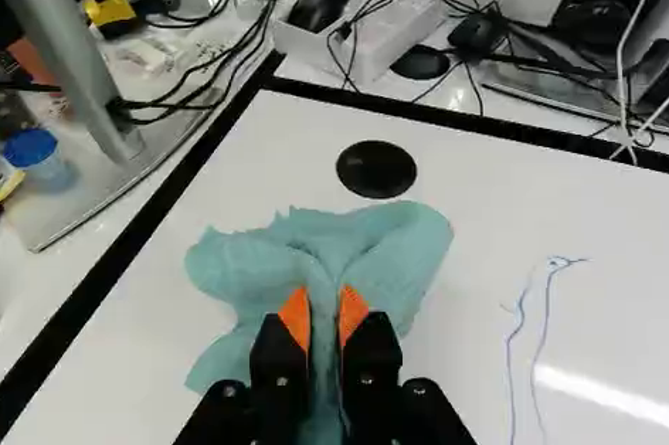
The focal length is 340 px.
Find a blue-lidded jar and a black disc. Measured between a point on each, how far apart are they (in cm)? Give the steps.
Blue-lidded jar: at (33, 153), depth ~ 40.4 cm
Black disc: at (374, 169), depth ~ 37.3 cm
Difference across the image ~ 40.9 cm
Depth difference = 40.4 - 37.3 = 3.1 cm
Total distance = sqrt(difference across the image**2 + depth difference**2) = sqrt(40.9**2 + 3.1**2) = 41.0 cm
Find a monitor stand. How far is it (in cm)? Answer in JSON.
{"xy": [57, 36], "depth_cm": 31.1}
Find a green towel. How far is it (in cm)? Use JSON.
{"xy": [390, 247], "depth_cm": 20.0}
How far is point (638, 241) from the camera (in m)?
0.320
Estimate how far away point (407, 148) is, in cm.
39.2
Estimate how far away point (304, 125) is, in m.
0.415
